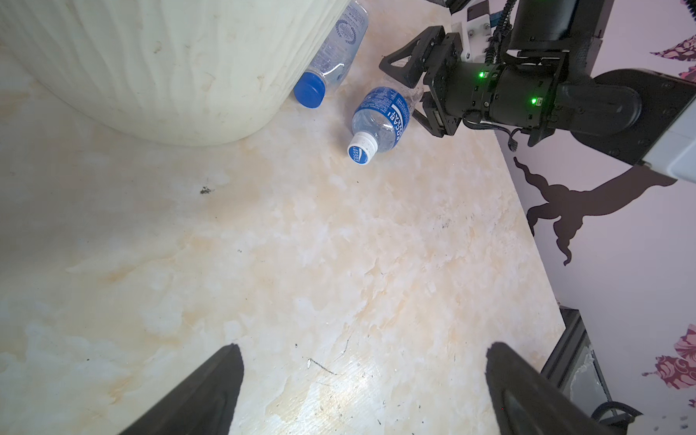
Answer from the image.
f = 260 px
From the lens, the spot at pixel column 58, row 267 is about 0.190 metres away.
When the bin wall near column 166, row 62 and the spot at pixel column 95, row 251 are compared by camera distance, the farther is the spot at pixel column 95, row 251.
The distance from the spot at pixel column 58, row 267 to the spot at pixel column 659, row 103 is 0.438 metres.
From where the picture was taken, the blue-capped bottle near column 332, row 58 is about 0.291 metres away.
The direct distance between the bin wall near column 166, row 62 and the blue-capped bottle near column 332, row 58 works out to 0.191 metres.
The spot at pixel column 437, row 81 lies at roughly 0.279 metres from the camera.
